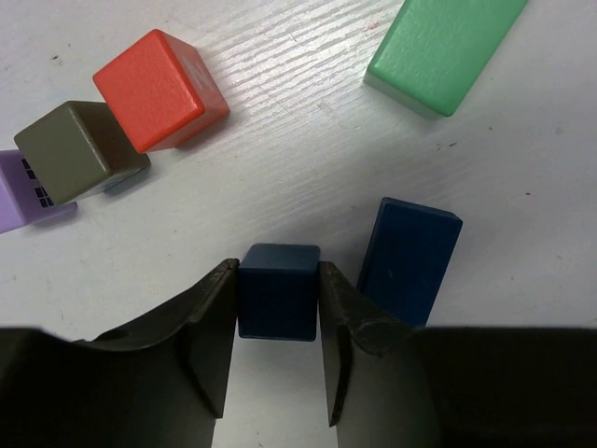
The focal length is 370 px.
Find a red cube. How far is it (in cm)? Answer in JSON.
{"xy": [160, 92], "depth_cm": 12.0}
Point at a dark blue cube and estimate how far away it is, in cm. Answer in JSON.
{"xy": [276, 307], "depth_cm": 13.5}
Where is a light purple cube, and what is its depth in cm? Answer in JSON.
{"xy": [25, 204], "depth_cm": 14.2}
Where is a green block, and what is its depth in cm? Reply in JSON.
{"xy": [436, 49], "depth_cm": 10.5}
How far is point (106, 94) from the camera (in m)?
0.122
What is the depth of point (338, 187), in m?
0.150
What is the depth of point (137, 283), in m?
0.175
